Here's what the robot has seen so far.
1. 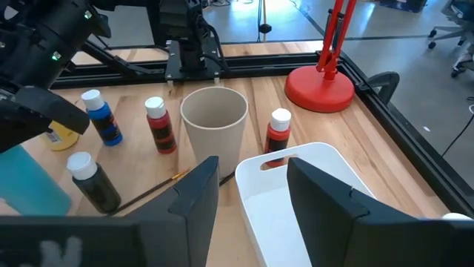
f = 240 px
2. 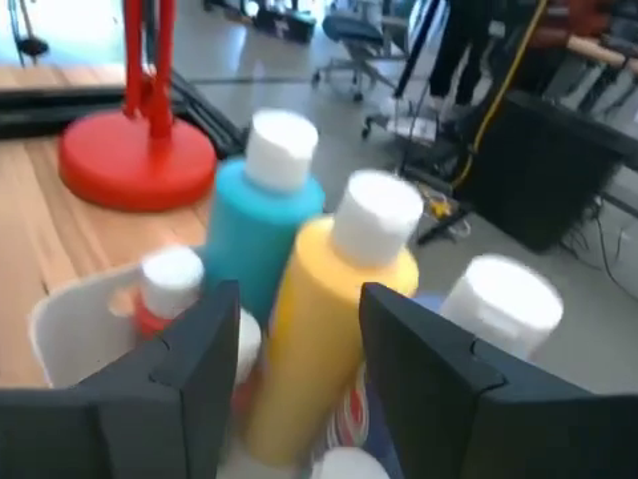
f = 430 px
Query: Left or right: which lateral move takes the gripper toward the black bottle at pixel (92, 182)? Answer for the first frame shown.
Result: left
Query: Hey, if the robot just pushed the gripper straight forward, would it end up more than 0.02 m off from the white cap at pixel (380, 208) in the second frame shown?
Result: yes
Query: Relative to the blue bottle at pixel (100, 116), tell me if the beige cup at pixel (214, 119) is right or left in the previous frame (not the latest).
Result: right
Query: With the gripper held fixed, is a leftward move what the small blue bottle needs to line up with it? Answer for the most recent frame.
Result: no
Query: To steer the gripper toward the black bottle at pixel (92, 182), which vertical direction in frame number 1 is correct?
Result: down
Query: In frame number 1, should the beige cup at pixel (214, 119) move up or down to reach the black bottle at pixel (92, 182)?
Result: down
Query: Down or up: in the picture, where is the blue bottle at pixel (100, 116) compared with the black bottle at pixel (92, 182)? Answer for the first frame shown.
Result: up
